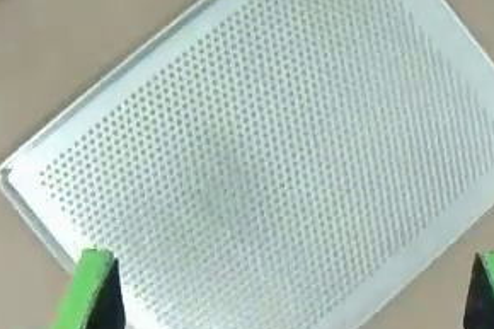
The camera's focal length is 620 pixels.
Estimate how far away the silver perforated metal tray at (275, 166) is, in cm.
54.4
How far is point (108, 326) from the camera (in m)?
0.12
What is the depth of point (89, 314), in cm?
11.2
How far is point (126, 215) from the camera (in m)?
0.51
